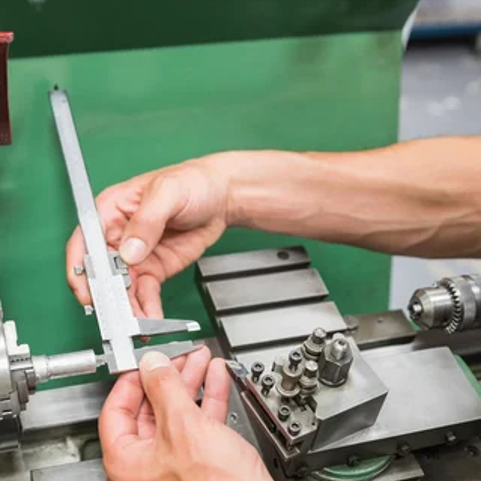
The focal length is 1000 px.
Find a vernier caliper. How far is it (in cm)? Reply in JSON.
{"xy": [110, 266], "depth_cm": 72.3}
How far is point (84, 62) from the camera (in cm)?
91.2
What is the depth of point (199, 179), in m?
0.810
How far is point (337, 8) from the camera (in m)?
0.937
